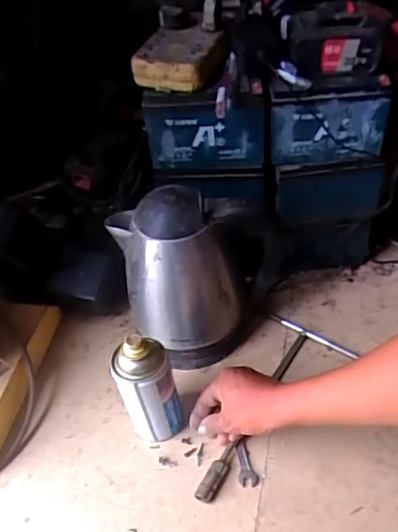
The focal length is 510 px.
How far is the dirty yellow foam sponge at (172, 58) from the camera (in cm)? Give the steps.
Endpoints: (131, 58), (224, 58)
Physical span ≈ 11.4 cm
Apparent span = 224 - 131 = 93 px
Depth = focal length · physical span / apparent span = 510 · 11.4 / 93 = 62.5 cm
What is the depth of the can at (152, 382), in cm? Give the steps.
Endpoints: (127, 335), (171, 439)
Physical span ≈ 13.4 cm
Apparent span = √((171 - 127)² + (439 - 335)²) = 113 px
Depth = focal length · physical span / apparent span = 510 · 13.4 / 113 = 60.5 cm
